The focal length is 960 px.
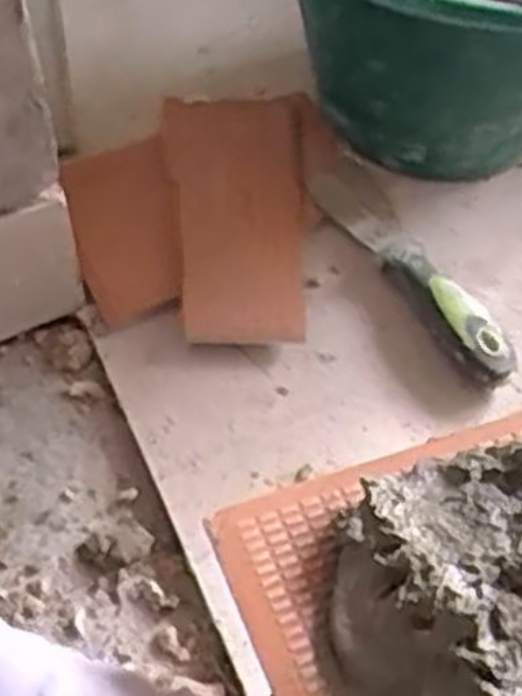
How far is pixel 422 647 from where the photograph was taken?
0.800 feet

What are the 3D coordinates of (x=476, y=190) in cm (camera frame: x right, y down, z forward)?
(13.9, -10.1, 60.5)

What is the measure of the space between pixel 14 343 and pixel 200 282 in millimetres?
110

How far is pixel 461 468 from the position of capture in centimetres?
28.4

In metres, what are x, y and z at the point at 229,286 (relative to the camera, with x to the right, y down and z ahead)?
(-0.018, -0.036, 0.556)

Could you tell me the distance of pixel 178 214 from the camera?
586 millimetres

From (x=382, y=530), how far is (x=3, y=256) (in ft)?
0.99

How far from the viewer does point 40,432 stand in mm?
528

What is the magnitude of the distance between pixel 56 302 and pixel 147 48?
9.24 inches

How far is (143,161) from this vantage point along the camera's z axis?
616mm

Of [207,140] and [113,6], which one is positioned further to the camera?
[113,6]

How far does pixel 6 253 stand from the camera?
0.50 metres

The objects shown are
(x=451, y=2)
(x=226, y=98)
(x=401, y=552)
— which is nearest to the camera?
(x=401, y=552)

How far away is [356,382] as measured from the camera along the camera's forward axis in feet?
1.75

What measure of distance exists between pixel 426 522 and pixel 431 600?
0.03 m

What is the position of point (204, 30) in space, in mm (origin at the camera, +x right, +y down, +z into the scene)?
(-41, -229, 675)

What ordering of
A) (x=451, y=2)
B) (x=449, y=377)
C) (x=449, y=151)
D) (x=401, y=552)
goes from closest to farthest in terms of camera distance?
(x=401, y=552) < (x=451, y=2) < (x=449, y=377) < (x=449, y=151)

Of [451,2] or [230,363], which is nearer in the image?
[451,2]

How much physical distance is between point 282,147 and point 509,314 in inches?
7.10

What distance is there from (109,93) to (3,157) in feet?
0.78

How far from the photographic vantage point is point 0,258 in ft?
1.63

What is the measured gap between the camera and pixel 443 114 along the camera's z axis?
0.56m
